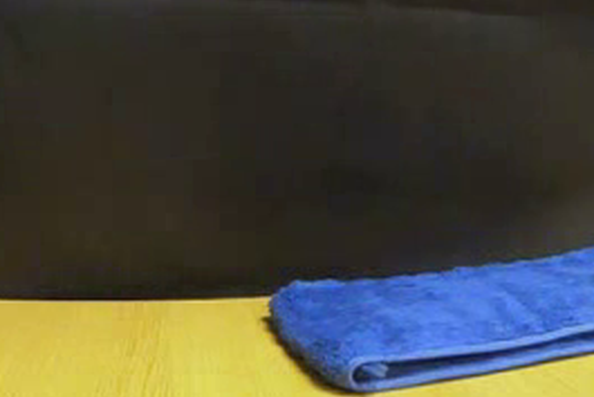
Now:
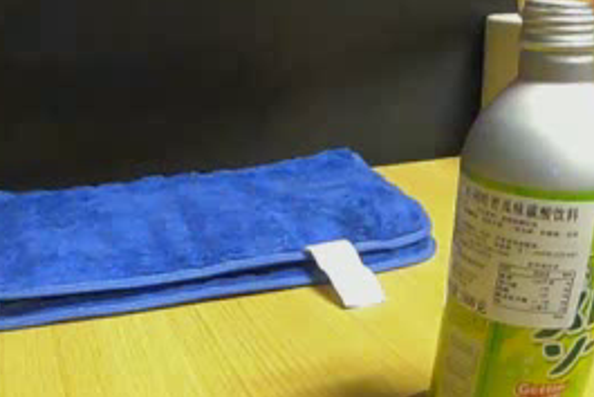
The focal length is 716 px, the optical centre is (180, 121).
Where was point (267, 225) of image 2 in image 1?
[588, 298]
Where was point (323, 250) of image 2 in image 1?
out of view
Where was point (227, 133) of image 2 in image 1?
[525, 226]
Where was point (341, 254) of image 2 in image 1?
out of view
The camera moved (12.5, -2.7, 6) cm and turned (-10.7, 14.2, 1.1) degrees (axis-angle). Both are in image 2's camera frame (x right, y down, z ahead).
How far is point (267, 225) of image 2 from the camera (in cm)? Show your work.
Match in image 1: (588, 298)
Lens distortion: too large to triangulate
Estimated depth: about 49.2 cm
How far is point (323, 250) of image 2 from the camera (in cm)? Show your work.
Match in image 1: out of view, so can't triangulate
Estimated depth: about 45.8 cm
